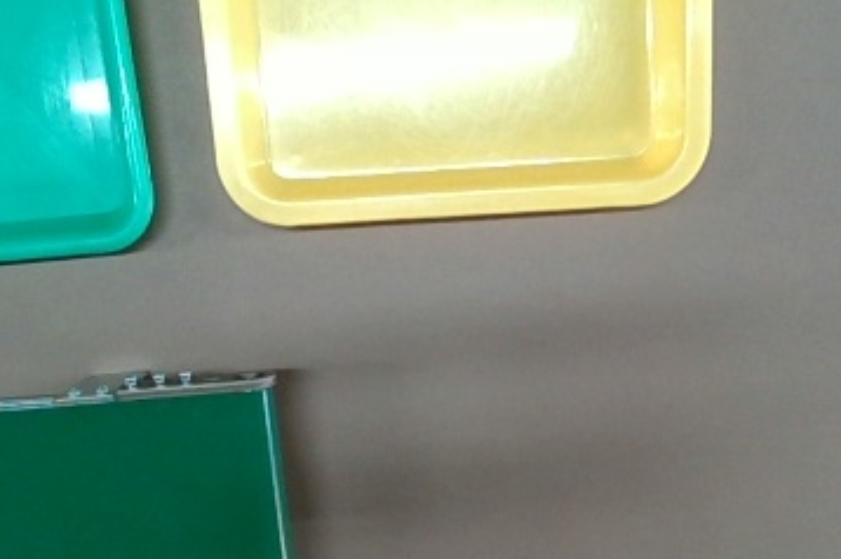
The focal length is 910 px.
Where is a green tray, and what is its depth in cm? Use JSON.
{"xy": [90, 527], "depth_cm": 49.0}
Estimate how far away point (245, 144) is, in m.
0.489
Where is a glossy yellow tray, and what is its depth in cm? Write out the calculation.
Position in the image: (456, 17)
Opposite edges: (205, 27), (708, 27)
Size in the image = 708 - 205 = 503 px
Physical size: about 26.3 cm
Distance = focal length * physical size / size in the image = 910 * 26.3 / 503 = 47.6 cm
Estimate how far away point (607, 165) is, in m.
0.508
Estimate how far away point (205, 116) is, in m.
0.507
